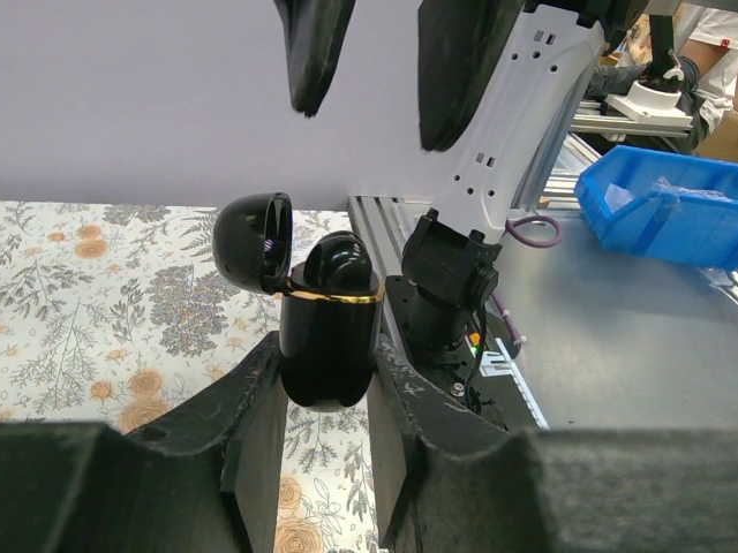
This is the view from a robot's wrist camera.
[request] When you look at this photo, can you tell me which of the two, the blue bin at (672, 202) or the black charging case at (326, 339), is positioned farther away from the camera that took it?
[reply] blue bin
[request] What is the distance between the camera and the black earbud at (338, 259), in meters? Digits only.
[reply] 0.104
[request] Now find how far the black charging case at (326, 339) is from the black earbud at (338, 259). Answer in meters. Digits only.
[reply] 0.017
